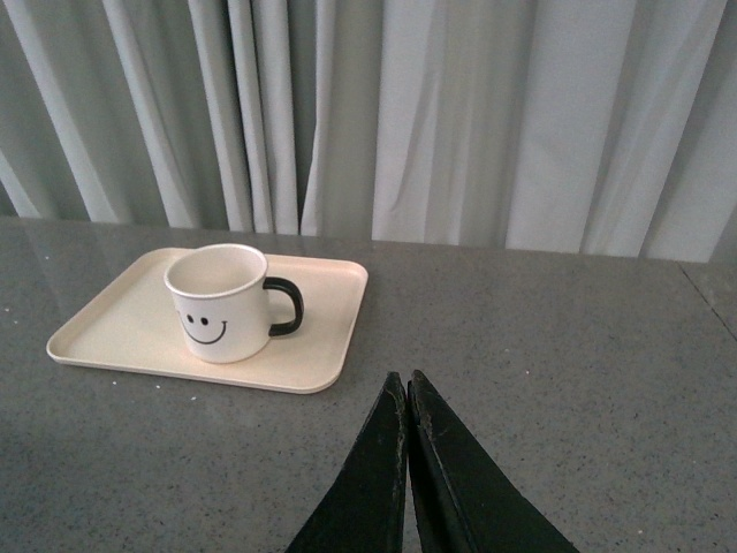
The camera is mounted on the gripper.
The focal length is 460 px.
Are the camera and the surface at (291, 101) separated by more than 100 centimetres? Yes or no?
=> no
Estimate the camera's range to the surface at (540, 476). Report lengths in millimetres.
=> 346 millimetres
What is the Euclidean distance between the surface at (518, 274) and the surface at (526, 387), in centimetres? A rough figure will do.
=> 21 centimetres
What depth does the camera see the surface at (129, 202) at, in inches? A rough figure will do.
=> 29 inches
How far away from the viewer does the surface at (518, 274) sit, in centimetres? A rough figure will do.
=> 59 centimetres
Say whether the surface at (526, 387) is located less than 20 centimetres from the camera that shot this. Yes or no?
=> no
